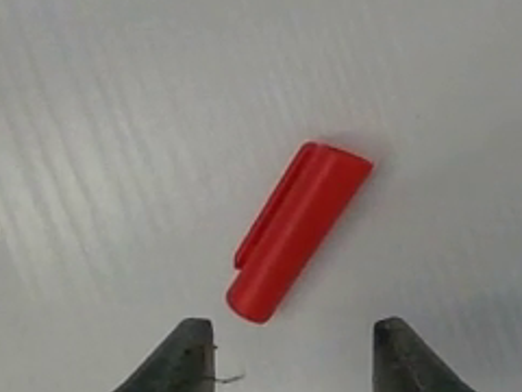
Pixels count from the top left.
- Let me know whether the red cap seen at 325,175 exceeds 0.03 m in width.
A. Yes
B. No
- B. No
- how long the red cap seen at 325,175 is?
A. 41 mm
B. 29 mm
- A. 41 mm
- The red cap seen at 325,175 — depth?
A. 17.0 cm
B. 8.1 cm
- A. 17.0 cm
